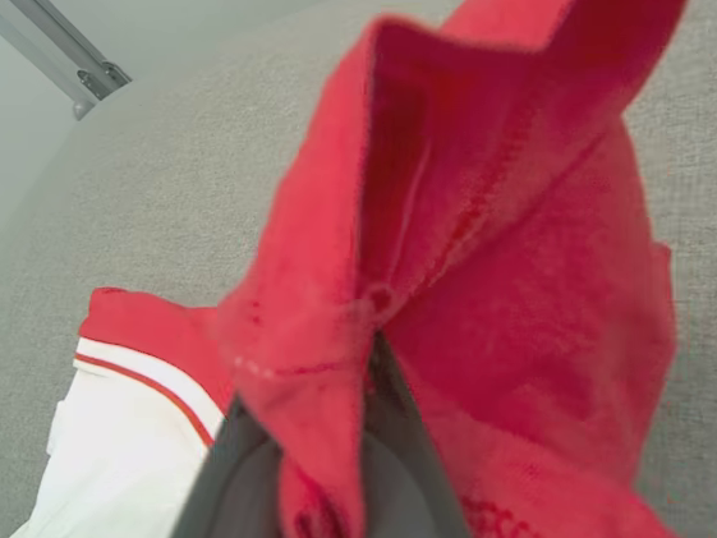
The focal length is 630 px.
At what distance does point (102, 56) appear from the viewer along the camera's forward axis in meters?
1.148

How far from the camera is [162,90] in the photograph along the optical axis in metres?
0.553

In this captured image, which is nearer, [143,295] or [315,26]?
[143,295]

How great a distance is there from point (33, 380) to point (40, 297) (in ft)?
0.258

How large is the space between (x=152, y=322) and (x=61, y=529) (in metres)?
0.107

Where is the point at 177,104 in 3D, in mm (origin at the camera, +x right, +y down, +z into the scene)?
(-150, -138, 512)

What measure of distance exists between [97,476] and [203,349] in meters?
0.073

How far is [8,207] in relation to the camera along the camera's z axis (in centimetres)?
95.4

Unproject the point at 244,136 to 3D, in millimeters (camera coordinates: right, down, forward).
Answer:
(-75, -88, 409)

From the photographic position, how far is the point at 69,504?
274 mm

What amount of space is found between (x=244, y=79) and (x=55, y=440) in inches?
11.35

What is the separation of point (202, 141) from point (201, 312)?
17.1 centimetres

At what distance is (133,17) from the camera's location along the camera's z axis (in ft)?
3.408

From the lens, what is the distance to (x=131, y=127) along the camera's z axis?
0.541m

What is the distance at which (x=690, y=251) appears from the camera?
0.214 meters

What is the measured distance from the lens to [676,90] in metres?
0.253

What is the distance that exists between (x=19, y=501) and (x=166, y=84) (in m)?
0.372

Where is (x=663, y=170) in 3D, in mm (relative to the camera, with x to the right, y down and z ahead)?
(110, -36, 236)

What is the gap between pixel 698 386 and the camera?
0.191 m
